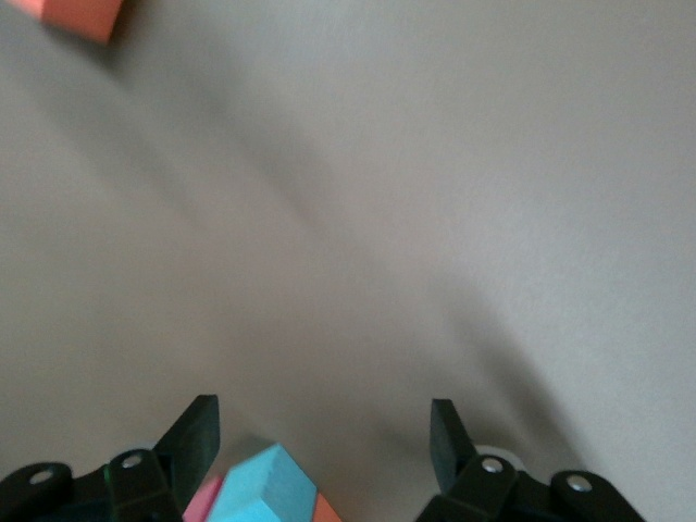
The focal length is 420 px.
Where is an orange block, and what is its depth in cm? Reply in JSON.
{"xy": [90, 19], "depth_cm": 26.7}
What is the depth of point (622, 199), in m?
0.30
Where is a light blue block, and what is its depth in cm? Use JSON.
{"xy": [266, 488], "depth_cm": 32.9}
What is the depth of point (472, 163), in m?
0.30
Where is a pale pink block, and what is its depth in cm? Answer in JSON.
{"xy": [201, 502], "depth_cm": 37.0}
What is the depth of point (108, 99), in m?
0.30
